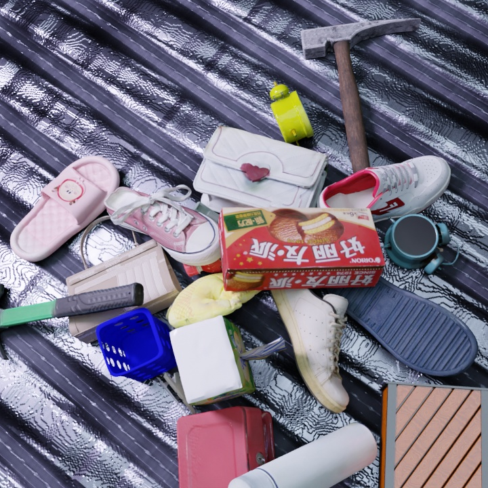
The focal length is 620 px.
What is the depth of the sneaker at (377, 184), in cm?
101.1
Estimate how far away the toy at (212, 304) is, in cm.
95.3
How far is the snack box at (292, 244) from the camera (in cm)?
93.4
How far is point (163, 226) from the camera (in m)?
0.95
